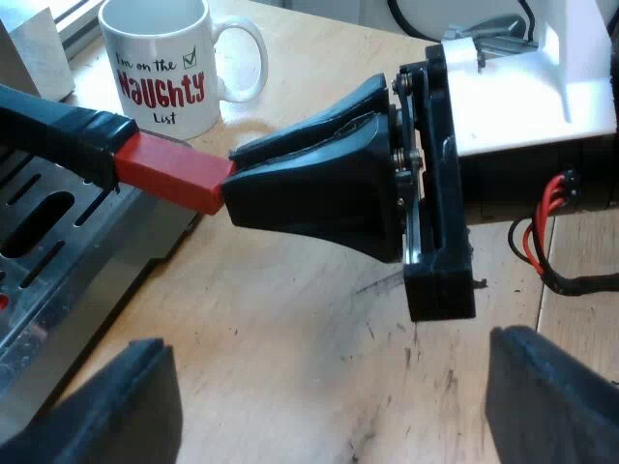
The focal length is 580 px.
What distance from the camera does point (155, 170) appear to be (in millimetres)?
241

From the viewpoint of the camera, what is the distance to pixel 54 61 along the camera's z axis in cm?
48.8

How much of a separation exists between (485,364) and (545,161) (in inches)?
7.67

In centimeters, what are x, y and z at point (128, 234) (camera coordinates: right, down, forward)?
(-11.2, -0.7, 34.8)

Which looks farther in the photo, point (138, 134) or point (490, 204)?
point (138, 134)

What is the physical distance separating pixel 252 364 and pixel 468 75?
0.220 meters

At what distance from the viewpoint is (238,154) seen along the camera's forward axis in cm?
24.9

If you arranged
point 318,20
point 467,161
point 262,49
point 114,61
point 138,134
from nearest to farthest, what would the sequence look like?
point 467,161 < point 138,134 < point 114,61 < point 262,49 < point 318,20

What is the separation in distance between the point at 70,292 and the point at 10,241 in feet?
0.177

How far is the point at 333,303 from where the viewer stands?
38.5 centimetres

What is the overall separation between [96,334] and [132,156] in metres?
0.161

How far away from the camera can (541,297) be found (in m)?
0.396

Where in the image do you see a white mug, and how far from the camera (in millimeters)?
[164, 68], 435 millimeters

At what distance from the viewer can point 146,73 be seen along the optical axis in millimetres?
439

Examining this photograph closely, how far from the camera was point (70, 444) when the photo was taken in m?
0.079

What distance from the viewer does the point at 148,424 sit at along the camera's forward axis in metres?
0.102

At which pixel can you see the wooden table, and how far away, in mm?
[290, 319], 375 mm

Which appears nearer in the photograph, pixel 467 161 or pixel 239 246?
pixel 467 161

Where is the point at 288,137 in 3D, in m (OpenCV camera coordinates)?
(-0.012, -0.045, 0.241)
